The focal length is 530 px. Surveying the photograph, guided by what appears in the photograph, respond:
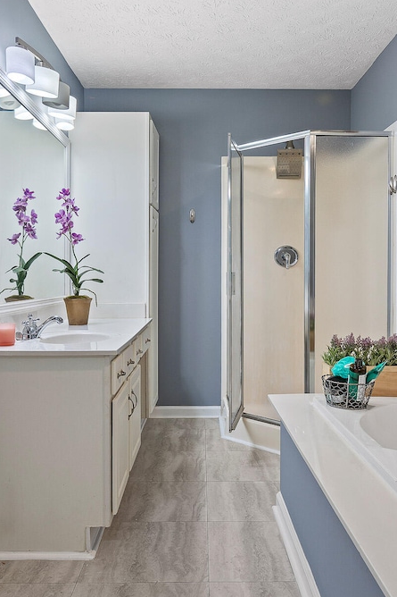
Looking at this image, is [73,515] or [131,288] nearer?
[73,515]

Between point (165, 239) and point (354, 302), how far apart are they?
158 cm

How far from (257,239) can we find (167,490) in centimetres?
183

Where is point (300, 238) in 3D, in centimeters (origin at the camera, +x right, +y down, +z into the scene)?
(73, -43, 380)

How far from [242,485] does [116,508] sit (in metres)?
0.79

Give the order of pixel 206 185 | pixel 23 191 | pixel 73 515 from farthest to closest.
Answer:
pixel 206 185, pixel 23 191, pixel 73 515

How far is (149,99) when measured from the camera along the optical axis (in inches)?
160

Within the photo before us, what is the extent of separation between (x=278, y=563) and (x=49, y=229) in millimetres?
2098

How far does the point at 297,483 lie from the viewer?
1.99 metres

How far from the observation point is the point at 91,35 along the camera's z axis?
306 centimetres

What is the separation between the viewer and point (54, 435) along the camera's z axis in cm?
211

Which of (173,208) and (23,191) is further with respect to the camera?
(173,208)

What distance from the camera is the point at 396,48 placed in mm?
3040

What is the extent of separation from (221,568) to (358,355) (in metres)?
1.01

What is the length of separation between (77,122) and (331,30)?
5.80 ft

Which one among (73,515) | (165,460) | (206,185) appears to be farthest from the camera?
(206,185)

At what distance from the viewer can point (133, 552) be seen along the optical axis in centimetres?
214

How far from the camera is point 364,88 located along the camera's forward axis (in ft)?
12.2

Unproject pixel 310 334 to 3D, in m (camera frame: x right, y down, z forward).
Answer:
(0.67, 0.21, 3.17)

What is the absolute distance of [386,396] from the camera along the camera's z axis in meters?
2.30

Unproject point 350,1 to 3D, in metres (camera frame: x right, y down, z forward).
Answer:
(0.78, -1.53, 2.67)

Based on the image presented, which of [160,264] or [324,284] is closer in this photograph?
[324,284]

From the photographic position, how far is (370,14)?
281 centimetres
